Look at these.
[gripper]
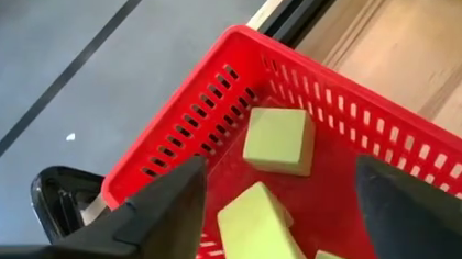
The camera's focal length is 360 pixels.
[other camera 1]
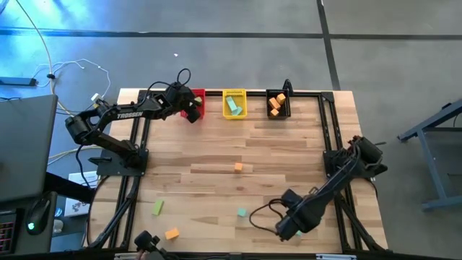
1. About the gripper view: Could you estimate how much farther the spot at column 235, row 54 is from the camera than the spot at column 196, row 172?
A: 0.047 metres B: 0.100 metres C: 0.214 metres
B
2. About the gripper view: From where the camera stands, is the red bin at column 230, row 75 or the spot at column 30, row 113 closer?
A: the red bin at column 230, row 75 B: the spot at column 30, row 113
A
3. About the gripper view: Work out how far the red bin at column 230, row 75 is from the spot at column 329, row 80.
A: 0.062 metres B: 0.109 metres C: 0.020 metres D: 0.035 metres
A
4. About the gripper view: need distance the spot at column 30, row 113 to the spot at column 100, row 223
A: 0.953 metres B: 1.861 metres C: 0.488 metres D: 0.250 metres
B
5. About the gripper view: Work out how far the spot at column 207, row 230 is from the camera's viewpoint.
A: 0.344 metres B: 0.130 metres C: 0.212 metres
C
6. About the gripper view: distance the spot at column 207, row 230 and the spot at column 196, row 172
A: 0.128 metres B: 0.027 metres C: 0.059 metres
A
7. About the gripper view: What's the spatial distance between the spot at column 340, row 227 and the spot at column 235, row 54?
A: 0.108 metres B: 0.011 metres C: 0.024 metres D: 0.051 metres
A
